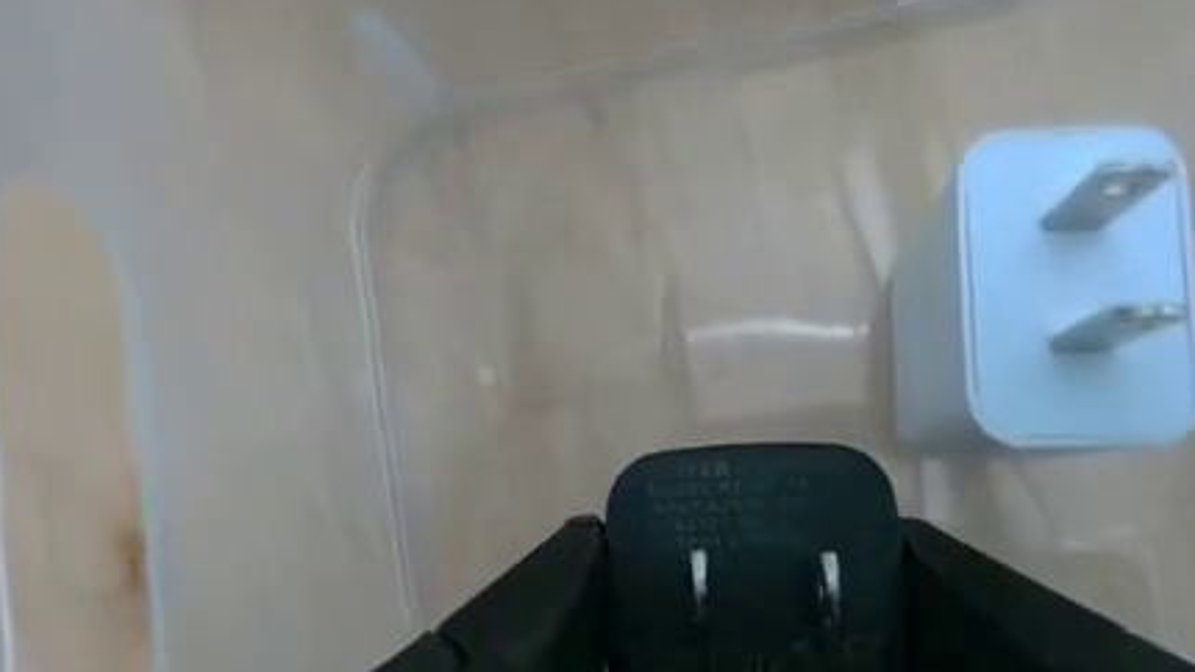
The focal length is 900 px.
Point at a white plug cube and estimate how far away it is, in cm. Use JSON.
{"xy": [1076, 290], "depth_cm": 9.5}
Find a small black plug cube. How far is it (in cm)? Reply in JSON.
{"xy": [754, 562], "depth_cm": 8.8}
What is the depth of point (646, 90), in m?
0.153
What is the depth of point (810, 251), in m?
0.148
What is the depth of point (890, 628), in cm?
8.8
